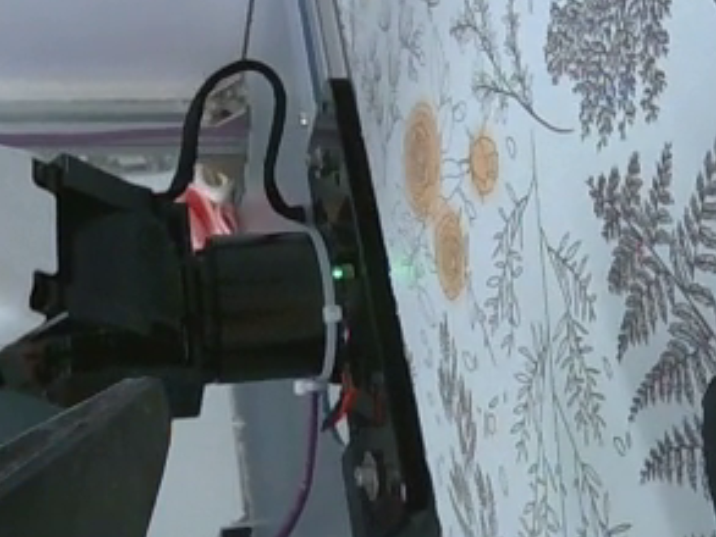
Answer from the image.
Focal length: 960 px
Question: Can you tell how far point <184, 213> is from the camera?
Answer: Somewhere near 39.8cm.

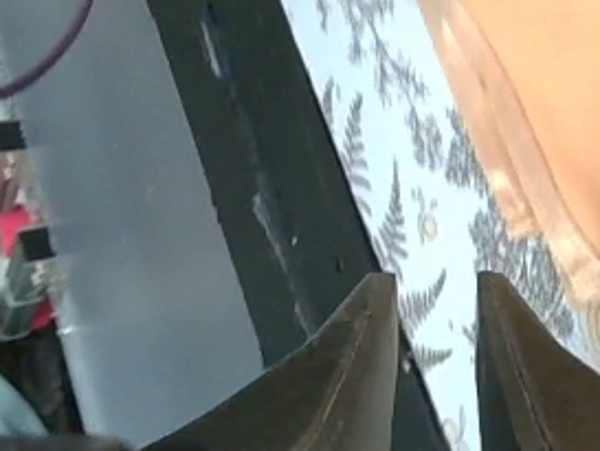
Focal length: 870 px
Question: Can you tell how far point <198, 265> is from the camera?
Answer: Somewhere near 48.9cm.

